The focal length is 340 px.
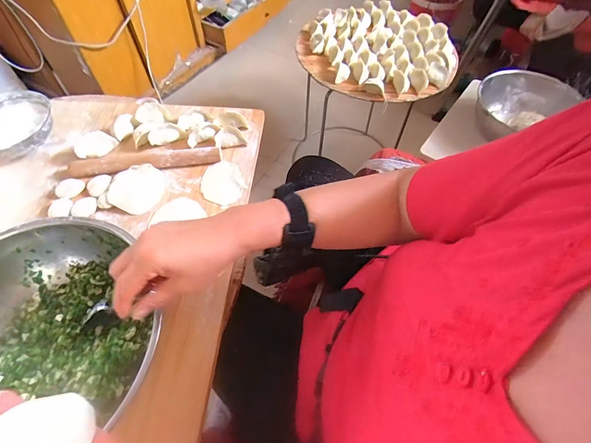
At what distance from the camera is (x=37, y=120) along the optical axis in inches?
22.85

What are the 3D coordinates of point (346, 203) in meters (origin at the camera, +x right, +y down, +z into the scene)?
(0.056, -0.021, 0.372)

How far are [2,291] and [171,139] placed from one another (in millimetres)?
326

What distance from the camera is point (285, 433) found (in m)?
0.52

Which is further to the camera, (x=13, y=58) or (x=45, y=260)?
(x=13, y=58)

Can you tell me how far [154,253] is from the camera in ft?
0.95

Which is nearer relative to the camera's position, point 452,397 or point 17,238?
point 452,397

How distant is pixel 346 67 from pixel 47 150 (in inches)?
25.43

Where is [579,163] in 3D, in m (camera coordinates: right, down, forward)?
(0.173, -0.036, 0.203)

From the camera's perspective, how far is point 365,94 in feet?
2.62

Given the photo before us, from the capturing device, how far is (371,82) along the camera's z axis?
783 millimetres

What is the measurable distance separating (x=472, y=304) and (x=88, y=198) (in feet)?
1.84

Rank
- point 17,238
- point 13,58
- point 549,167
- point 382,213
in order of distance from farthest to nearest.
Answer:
point 13,58 > point 17,238 > point 382,213 > point 549,167

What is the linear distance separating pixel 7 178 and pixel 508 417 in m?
0.75

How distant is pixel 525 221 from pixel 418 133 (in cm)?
137.1

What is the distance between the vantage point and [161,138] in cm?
59.5

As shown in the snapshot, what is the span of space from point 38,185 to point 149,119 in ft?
0.69

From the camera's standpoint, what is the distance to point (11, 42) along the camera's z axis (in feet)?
3.55

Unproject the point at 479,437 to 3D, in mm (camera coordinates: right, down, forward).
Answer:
(105, 123, 197)

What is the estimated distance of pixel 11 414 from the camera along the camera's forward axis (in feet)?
0.79

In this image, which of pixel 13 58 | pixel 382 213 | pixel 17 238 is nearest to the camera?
pixel 382 213

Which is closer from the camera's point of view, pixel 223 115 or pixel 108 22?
pixel 223 115

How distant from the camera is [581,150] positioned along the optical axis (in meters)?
0.20
